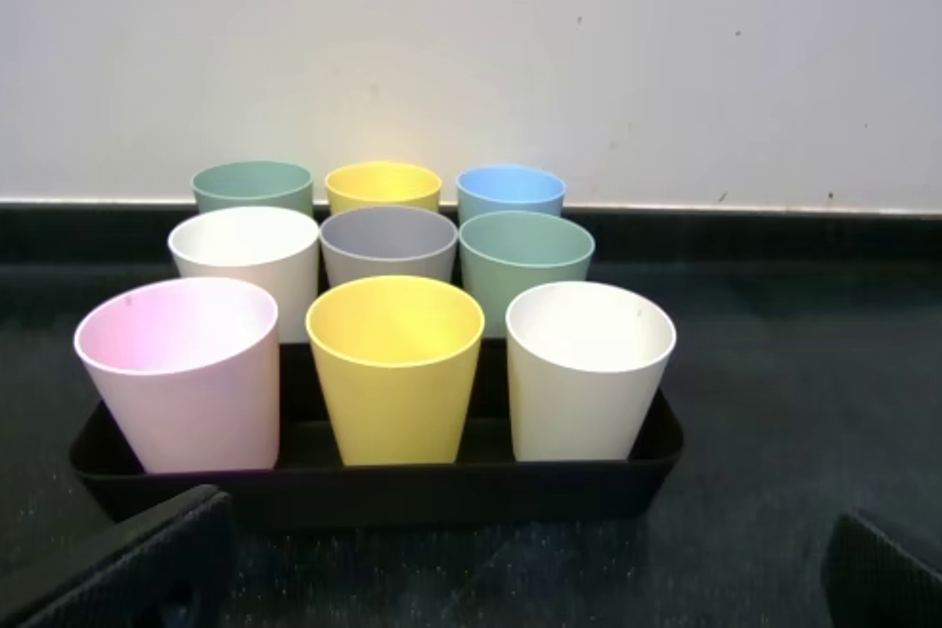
[INFO] the yellow cup at pixel (393, 324) real width (millimeters): 63
[INFO] distance camera to the yellow cup at pixel (393, 324) (millimeters): 303
[INFO] lens-to-black tray at pixel (313, 494) distance (millimeters): 261
[INFO] distance from the yellow cup at pixel (393, 324) to the black tray at pixel (313, 494) (millimeters): 89
